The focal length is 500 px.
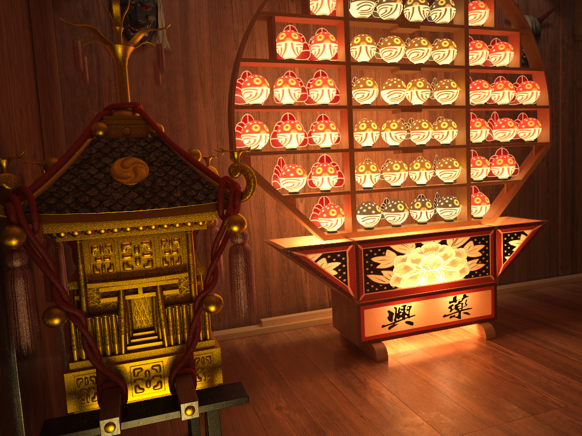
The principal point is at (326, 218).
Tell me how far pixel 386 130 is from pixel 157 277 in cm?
170

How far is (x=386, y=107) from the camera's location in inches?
105

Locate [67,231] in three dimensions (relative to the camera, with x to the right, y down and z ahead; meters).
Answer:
(-0.62, 0.03, 1.20)

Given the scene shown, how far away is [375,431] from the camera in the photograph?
1.89m

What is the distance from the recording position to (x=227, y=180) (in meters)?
1.28

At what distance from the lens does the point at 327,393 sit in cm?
223

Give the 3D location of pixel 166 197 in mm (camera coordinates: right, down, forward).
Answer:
(-394, -50, 1241)

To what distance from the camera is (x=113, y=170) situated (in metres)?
1.25

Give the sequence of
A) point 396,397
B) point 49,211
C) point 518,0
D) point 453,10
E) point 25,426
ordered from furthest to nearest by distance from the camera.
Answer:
point 518,0 > point 453,10 > point 396,397 > point 25,426 > point 49,211

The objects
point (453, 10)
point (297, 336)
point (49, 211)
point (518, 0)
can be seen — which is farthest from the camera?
point (518, 0)

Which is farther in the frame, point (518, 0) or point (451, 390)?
point (518, 0)

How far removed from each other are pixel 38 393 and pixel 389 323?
1.64 m

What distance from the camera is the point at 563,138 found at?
3915 mm

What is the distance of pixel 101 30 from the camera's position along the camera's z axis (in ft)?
8.88

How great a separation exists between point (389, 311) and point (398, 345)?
0.86 ft

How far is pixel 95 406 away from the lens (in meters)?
1.26

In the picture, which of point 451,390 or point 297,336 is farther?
point 297,336

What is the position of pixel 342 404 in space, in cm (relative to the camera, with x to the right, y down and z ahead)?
(7, 79, 212)

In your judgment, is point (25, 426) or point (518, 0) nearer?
point (25, 426)

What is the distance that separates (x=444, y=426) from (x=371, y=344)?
73 cm

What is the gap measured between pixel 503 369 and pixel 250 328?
4.78ft

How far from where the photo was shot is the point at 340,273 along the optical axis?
8.23ft

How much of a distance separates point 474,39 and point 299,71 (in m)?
1.34
